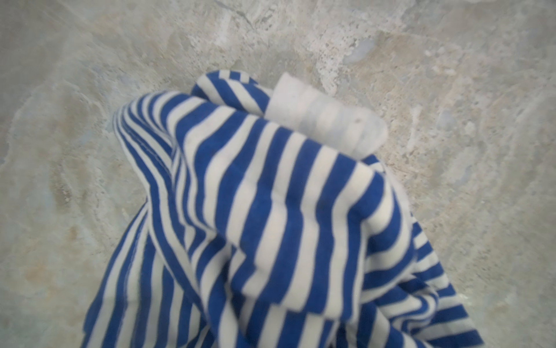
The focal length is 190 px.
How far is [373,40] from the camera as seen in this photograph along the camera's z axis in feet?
0.37

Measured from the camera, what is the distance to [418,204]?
0.11 m

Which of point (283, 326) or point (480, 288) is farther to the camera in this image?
point (480, 288)

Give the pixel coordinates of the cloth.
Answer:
(271, 211)

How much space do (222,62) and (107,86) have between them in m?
0.07

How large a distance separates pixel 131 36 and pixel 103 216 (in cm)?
10.7

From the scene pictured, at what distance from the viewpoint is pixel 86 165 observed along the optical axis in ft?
0.40

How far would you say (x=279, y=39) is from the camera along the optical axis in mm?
116

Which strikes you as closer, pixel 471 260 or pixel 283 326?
pixel 283 326

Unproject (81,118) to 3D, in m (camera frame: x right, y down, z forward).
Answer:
(-0.122, -0.035, 0.123)

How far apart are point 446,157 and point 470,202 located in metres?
0.03

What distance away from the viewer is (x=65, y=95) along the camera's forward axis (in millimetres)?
125

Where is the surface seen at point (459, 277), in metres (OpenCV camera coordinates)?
(0.099, 0.050, 0.104)

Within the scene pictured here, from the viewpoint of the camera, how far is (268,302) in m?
0.05

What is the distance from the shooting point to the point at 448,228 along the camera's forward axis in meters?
0.10

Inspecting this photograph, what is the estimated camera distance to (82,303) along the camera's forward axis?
119 mm

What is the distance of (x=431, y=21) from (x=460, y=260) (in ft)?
0.41
